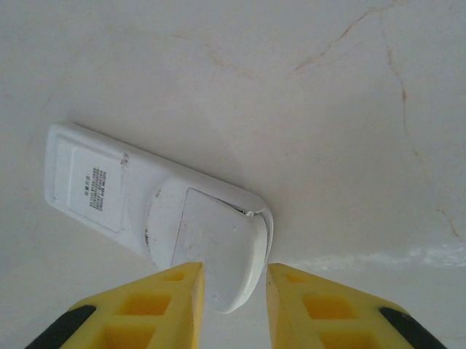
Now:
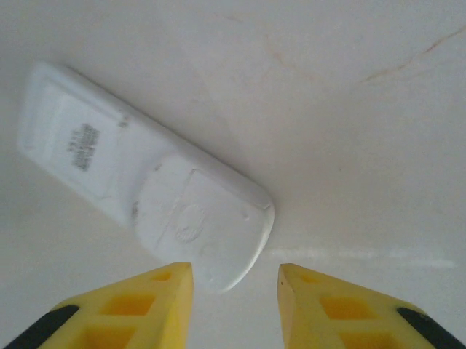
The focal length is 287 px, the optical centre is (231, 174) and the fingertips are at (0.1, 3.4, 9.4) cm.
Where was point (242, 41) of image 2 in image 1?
[191, 54]
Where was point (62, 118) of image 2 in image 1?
[76, 166]
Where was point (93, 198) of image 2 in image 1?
[110, 233]
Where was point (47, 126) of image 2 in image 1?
[65, 174]
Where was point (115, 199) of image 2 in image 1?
[129, 230]
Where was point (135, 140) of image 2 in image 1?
[135, 173]
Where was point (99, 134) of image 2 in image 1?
[106, 174]
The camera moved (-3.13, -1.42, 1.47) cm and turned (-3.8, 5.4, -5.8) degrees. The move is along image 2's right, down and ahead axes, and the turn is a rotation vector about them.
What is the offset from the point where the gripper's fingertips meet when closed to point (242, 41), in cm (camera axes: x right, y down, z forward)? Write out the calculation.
In image 1: (191, 54)
Lens distortion: small
Corrected for the turn = (191, 54) rotated by (3.8, -5.4, 5.8) degrees = (175, 24)
Disparity in x = 175 - 242 = -67 px
Pixels from centre = 175 - 231 = -56 px
Depth = (focal length × move right - pixels from centre × move ahead) / disparity = (287 × (-3.13) - (-56) × 1.47) / (-67) = (-898.31 - (-82.32)) / (-67) = -815.99 / (-67) = 12.2 cm
Right of the camera = (x - centre x) × depth / focal length = (242 - 231) × 12.2 / 287 = 0.5 cm
Down from the camera = (y - centre y) × depth / focal length = (41 - 174) × 12.2 / 287 = -5.7 cm
Offset = (right, down, depth) - fingertips = (0.5, -5.7, 12.2) - (0.1, 3.4, 9.4) = (0.4, -9.1, 2.8) cm
Is that point where the fingertips would close? no
